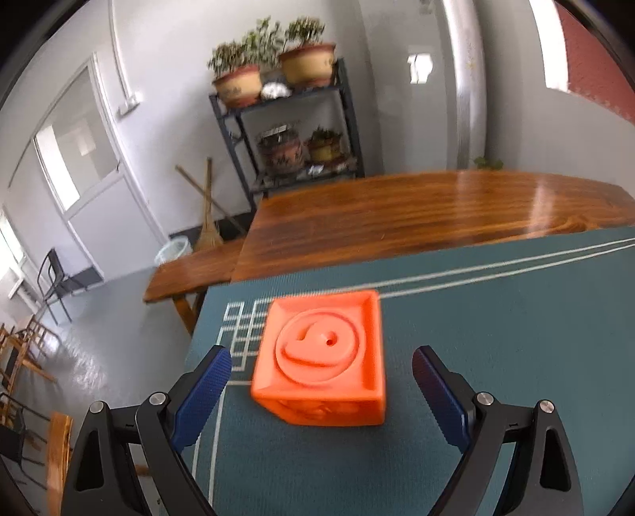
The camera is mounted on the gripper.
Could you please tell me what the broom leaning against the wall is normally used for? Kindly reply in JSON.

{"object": "broom", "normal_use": "sweeping floors"}

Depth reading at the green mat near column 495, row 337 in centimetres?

That's 12.2 cm.

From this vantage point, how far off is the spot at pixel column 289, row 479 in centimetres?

Estimated at 9.3 cm.

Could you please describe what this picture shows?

A bright orange cube with a raised spiral design sits on a green mat between two dark gripper fingers, with a wooden table, a broom and a shelf of potted plants in the background.

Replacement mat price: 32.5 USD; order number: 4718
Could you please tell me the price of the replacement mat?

32.5 USD

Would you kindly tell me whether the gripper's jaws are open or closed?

Open

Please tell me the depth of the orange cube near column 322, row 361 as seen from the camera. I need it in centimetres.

Approximately 8.6 cm.

